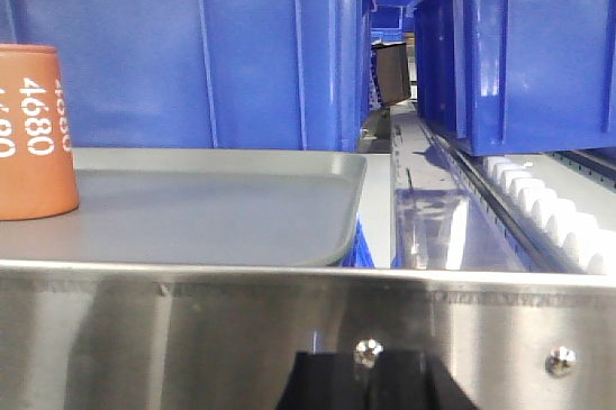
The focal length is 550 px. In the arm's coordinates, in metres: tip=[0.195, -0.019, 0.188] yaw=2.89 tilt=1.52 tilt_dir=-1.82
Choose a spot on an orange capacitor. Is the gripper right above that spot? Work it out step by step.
Orange capacitor: pixel (34, 131)
Where the gripper would land: (359, 375)
Gap right in the image ≈ -0.154 m
Gap up in the image ≈ 0.170 m
Image right, in the arm's axes = (cos(yaw), sin(yaw)) = (cos(2.89), sin(2.89)) = (-0.969, 0.249)
Image up, in the arm's axes = (-sin(yaw), cos(yaw)) = (-0.249, -0.969)
Move = gap right × image right + gap up × image up = -0.154 × (-0.969, 0.249) + 0.170 × (-0.249, -0.969) = (0.107, -0.203) m
Goal = tip + move = (0.195, -0.019) + (0.107, -0.203) = (0.302, -0.222) m
Distance to move = √(0.107² + (-0.203)²) = 0.229 m
Lined up (within 0.02 m)? 0.229 ≥ 0.02, so no
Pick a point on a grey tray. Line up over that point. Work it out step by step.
Grey tray: pixel (225, 211)
Where the gripper would land: (359, 375)
Gap right in the image ≈ -0.075 m
Gap up in the image ≈ 0.198 m
Image right, in the arm's axes = (cos(yaw), sin(yaw)) = (cos(2.89), sin(2.89)) = (-0.969, 0.249)
Image up, in the arm's axes = (-sin(yaw), cos(yaw)) = (-0.249, -0.969)
Move = gap right × image right + gap up × image up = -0.075 × (-0.969, 0.249) + 0.198 × (-0.249, -0.969) = (0.023, -0.211) m
Goal = tip + move = (0.195, -0.019) + (0.023, -0.211) = (0.218, -0.230) m
Distance to move = √(0.023² + (-0.211)²) = 0.212 m
Lined up already (within 0.02 m)? 0.212 ≥ 0.02, so no
